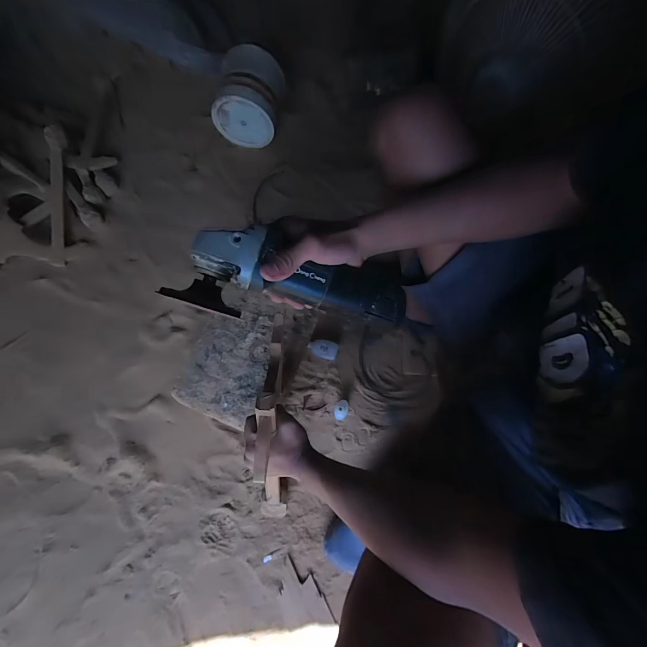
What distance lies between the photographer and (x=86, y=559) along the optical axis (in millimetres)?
657

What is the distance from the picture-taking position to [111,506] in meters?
0.694

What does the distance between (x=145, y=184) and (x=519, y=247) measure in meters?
1.003

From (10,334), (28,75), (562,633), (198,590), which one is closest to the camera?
(562,633)

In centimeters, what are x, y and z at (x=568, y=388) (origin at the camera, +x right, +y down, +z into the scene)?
(21.5, 5.8, 28.6)

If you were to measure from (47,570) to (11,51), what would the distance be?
1.296 meters

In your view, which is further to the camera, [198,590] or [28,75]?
[28,75]

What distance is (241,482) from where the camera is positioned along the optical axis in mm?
713

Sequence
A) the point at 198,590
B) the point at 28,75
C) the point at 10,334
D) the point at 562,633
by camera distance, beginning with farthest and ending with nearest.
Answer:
1. the point at 28,75
2. the point at 10,334
3. the point at 198,590
4. the point at 562,633

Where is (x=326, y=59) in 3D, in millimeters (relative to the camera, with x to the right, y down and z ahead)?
(9, -811, 997)

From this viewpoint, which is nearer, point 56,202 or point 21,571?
point 21,571

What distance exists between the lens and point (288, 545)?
66.6cm

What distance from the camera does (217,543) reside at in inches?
26.37

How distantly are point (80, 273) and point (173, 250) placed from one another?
23.9 centimetres

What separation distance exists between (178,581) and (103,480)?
0.265 meters

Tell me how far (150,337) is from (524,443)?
2.640 feet

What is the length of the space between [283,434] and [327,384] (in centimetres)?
31.1

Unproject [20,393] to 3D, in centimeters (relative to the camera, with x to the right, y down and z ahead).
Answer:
(-72.3, 16.6, 77.4)

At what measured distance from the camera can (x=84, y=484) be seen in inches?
27.92

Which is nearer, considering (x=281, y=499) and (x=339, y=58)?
(x=281, y=499)

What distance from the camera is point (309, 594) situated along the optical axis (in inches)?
25.02

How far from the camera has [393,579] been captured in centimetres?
31.7

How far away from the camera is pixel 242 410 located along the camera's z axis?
60.5 centimetres
